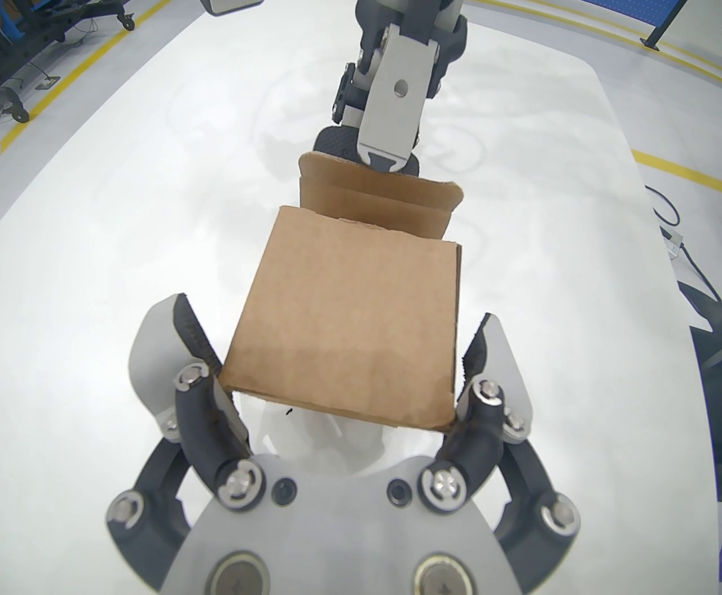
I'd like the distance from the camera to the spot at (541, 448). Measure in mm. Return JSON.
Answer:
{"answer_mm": 161}
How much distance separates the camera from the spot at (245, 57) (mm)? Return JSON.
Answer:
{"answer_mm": 308}
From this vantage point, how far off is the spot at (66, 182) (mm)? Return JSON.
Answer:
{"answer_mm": 219}
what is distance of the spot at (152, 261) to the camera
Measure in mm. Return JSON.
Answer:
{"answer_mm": 193}
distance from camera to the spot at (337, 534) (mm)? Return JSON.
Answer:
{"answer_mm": 51}
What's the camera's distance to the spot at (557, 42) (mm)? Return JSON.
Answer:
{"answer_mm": 1669}
